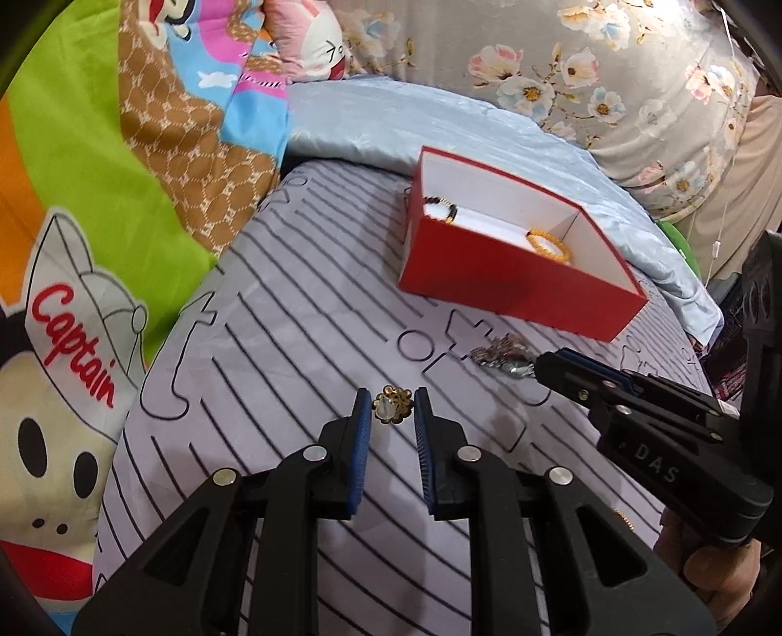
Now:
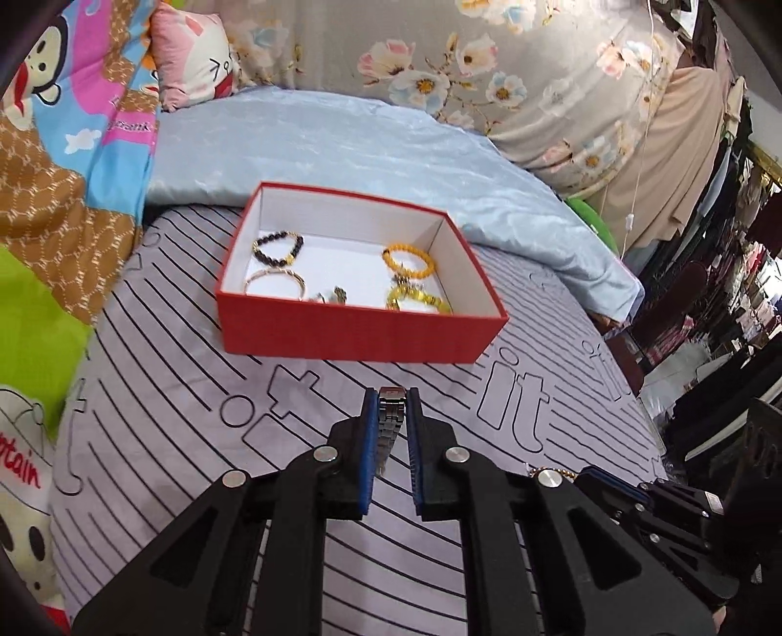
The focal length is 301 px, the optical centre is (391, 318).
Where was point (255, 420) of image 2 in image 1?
[435, 358]
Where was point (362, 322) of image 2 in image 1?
[547, 275]
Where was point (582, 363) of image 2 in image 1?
[682, 366]
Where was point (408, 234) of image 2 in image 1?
[546, 222]
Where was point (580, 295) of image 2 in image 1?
[675, 310]
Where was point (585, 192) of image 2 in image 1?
[674, 216]
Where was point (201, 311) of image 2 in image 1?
[367, 247]
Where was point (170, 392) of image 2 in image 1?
[336, 316]
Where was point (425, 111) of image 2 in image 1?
[531, 118]
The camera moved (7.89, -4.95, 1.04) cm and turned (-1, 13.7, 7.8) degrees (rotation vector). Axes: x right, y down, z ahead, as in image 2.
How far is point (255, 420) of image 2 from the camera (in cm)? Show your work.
Match in image 1: (435, 358)
Lens distortion: too large to triangulate
Depth by eye ≈ 18.4 cm
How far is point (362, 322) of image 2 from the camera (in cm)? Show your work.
Match in image 1: (547, 275)
Lens distortion: too large to triangulate
Depth by eye ≈ 20.8 cm
